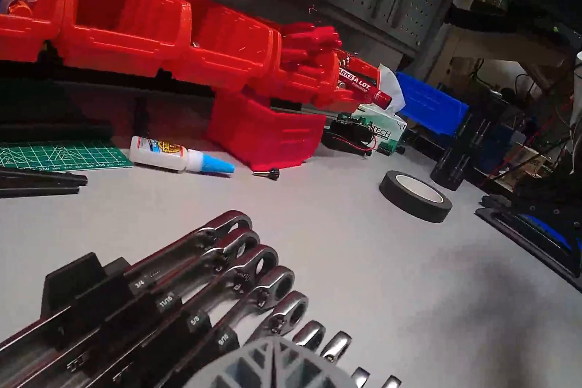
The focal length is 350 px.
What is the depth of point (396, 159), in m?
0.752
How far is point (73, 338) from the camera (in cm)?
14.5
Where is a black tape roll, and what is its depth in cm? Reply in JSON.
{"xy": [412, 194], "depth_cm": 49.3}
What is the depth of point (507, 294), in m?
0.400
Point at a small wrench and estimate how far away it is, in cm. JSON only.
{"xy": [276, 282], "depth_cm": 23.2}
